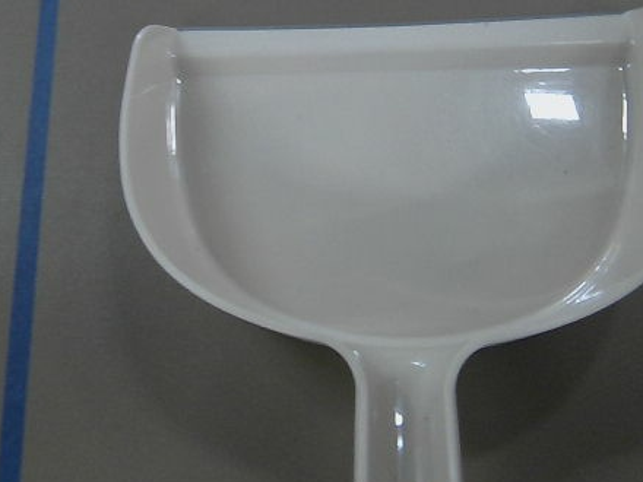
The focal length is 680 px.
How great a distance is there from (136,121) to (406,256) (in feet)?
0.460

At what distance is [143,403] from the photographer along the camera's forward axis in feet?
1.012

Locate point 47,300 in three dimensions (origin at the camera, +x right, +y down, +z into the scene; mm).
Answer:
(-131, 28, 327)

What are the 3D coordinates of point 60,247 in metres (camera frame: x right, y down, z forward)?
(-0.128, 0.003, 0.334)

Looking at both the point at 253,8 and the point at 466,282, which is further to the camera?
the point at 253,8

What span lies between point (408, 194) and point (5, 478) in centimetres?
21.9

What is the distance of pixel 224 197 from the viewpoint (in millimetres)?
315

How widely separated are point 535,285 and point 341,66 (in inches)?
5.38

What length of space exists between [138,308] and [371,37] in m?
0.172

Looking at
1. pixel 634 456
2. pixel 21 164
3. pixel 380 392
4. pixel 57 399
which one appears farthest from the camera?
pixel 21 164

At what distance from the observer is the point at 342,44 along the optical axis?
32.7 cm

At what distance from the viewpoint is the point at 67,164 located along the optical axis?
346 millimetres

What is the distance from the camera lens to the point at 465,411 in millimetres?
293

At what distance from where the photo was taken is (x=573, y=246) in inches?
11.43

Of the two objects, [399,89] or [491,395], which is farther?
[399,89]

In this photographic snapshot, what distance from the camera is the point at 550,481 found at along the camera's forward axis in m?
0.282

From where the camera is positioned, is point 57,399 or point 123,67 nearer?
point 57,399

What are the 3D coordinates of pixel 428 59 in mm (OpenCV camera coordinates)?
(51, -87, 322)

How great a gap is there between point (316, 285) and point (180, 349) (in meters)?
0.071

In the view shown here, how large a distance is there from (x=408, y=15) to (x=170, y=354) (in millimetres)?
205

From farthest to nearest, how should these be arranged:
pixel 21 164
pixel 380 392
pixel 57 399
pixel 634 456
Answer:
pixel 21 164
pixel 57 399
pixel 634 456
pixel 380 392

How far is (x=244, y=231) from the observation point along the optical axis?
12.15 inches

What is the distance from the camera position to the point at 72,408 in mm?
312
